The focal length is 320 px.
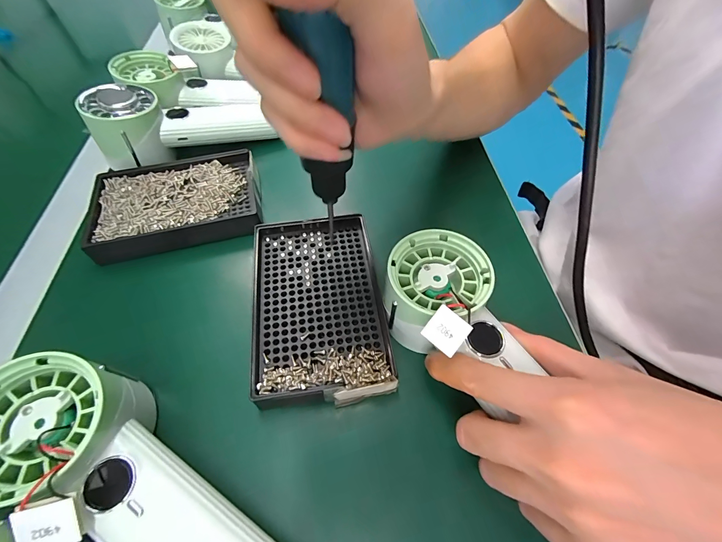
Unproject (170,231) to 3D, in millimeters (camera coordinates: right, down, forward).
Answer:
(-154, -32, 261)

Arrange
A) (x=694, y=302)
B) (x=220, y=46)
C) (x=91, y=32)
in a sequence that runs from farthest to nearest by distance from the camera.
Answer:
(x=91, y=32)
(x=220, y=46)
(x=694, y=302)

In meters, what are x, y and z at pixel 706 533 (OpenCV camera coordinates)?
(0.117, 0.089, 0.110)

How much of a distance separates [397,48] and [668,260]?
0.785 ft

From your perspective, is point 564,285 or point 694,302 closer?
point 694,302

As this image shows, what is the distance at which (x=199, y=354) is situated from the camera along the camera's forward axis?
23.3 centimetres

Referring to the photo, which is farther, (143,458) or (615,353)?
(615,353)

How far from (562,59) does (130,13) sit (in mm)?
1710

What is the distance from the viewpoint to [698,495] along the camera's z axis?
0.111 meters

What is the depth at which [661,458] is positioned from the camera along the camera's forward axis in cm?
11.6

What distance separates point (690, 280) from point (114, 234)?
43.1 cm

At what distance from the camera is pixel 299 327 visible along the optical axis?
8.83 inches

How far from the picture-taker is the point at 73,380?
16.6 cm

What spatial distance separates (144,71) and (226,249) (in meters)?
0.229

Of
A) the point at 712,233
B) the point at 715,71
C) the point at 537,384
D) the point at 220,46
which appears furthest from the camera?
the point at 220,46

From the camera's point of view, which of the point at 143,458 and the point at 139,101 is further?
the point at 139,101

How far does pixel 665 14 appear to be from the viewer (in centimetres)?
19.2

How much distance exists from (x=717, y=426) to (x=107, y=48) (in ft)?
5.800

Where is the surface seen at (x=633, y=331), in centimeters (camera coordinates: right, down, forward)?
(23.0, 5.1, 27.3)

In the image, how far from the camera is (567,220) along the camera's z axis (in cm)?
34.8

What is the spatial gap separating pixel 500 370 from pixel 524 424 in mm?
25

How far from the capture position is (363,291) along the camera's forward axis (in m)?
0.242

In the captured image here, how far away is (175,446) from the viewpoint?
7.56 inches
